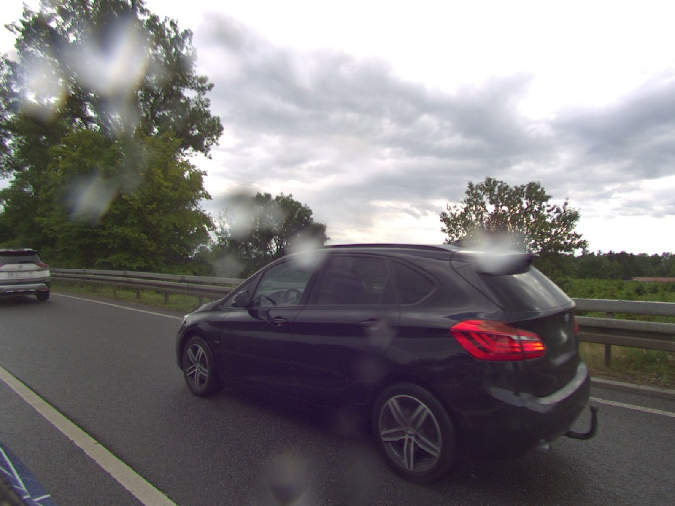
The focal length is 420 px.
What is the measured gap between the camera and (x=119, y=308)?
1215 cm

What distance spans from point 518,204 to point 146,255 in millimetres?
22086

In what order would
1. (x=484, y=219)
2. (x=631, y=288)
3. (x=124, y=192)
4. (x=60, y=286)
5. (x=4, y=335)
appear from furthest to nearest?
(x=484, y=219) > (x=124, y=192) > (x=60, y=286) > (x=4, y=335) > (x=631, y=288)

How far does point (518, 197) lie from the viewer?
82.1ft

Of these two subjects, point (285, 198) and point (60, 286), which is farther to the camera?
point (285, 198)

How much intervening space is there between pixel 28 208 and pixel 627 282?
126 ft

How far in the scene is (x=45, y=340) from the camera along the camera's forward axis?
7.69 meters

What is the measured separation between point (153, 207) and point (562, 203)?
24.9 metres

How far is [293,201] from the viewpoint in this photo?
41.9 m

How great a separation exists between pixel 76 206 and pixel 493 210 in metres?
24.9

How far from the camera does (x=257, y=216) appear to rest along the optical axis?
40.2 meters

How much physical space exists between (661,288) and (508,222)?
77.2 ft

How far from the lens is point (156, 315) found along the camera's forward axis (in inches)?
420

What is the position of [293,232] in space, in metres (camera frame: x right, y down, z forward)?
(-4.14, -1.91, 39.80)

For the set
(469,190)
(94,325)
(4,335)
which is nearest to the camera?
(4,335)

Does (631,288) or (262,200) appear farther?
(262,200)

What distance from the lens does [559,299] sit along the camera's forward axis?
2249 mm

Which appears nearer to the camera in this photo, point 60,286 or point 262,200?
point 60,286

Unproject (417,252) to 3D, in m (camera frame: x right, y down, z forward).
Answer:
(0.54, 0.00, 2.87)

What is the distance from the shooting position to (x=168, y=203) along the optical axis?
23.5 m

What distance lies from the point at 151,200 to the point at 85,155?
4.88 meters

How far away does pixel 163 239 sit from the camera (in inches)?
930

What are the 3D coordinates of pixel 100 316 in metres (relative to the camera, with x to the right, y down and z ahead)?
(-5.92, 1.54, 10.59)
